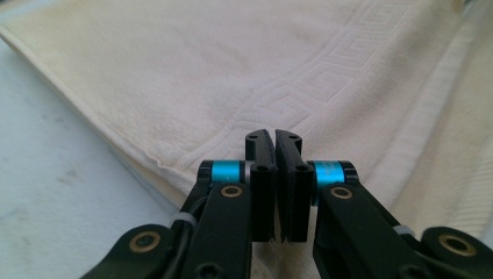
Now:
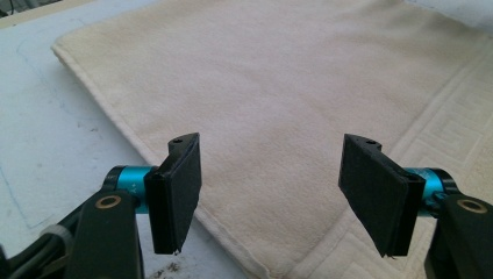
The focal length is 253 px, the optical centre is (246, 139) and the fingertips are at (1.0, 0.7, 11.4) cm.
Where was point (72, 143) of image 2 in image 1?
[38, 135]
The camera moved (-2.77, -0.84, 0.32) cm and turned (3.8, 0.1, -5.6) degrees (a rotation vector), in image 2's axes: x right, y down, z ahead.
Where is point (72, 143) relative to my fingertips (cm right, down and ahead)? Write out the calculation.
Same point in image 1: (38, 135)
Lens distortion: small
Corrected for the turn = (38, 135) rotated by (-3.8, -0.1, 5.6) degrees = (38, 131)
Shift in x = 38 - 72 = -34 px
Pixels from centre = 38 - 246 = -208 px
Depth = (focal length * move right - pixels from centre * move ahead) / shift = (253 * (-2.77) - (-208) * 0.32) / (-34) = (-700.81 - (-66.56)) / (-34) = -634.25 / (-34) = 18.7 cm
Right of the camera = (x - centre x) * depth / focal length = (72 - 246) * 18.7 / 253 = -12.9 cm
Down from the camera = (y - centre y) * depth / focal length = (143 - 139) * 18.7 / 253 = 0.3 cm
Offset = (right, down, depth) - fingertips = (-12.9, 0.3, 18.7) - (1.0, 0.7, 11.4) = (-13.9, -0.4, 7.3) cm
Between the fingers? no
